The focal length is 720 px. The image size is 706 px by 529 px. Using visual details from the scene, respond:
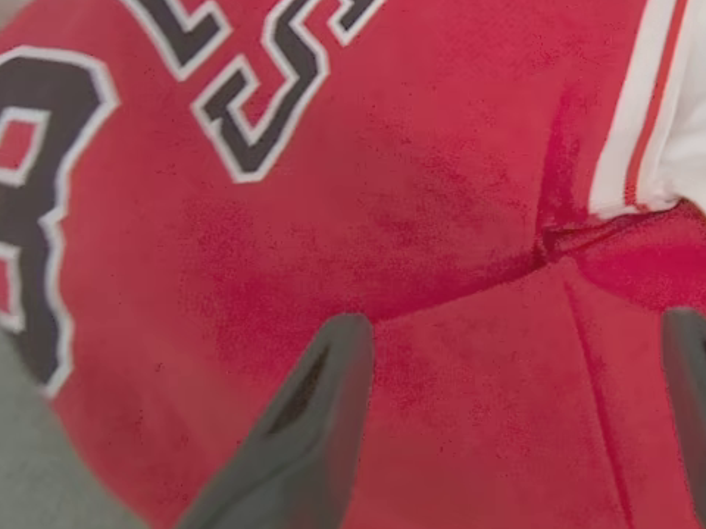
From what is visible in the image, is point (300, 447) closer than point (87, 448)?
Yes

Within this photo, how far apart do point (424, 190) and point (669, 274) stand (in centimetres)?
6.7

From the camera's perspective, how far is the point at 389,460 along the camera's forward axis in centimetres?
17.6

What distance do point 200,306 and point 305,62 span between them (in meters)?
0.069

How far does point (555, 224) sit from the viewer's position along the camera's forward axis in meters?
0.180

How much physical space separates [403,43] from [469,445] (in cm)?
10.6

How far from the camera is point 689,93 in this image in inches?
7.41

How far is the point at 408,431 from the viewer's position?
176 mm

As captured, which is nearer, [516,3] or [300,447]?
[300,447]

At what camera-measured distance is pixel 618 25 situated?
0.193 m

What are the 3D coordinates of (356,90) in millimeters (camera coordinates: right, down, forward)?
(1, -46, 192)

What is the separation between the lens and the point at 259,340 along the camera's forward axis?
0.183 m

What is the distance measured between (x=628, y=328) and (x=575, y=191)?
0.126 ft

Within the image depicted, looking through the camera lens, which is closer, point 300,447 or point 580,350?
point 300,447

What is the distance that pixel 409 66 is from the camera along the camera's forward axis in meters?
0.192

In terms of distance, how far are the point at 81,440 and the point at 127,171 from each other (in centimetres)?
6.8

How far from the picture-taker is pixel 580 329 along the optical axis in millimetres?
168

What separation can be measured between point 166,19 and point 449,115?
8.4 centimetres

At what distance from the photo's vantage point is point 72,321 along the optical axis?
0.645 ft

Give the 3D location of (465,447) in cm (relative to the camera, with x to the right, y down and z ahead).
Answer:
(2.6, 4.3, 17.2)

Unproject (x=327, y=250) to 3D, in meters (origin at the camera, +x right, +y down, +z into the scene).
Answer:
(-0.006, -0.004, 0.186)
